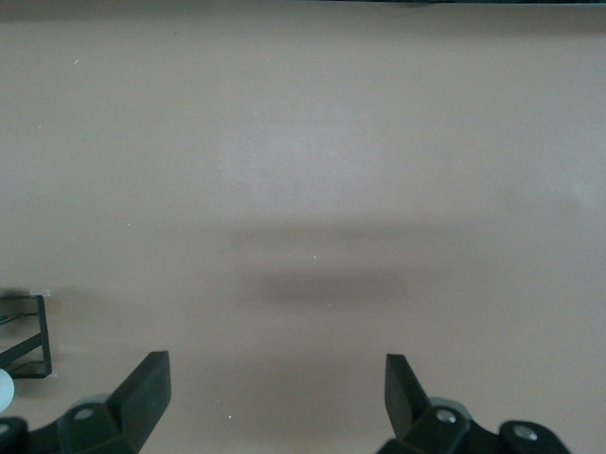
nearer of the spot at 527,148 and the spot at 96,430 ... the spot at 96,430
depth reading for the spot at 52,124 ... 536 millimeters
distance the spot at 569,326 to the spot at 52,124 ... 852 millimeters
measured depth of the spot at 569,326 ... 575 millimeters
distance from the spot at 424,173 to the spot at 417,408 ... 477 millimeters
foreground pick, the spot at 184,419 vs the spot at 417,408 ... the spot at 417,408
distance camera to the spot at 424,173 ... 547 millimeters
3D distance between the spot at 527,148 and the spot at 96,430 ... 616 millimeters
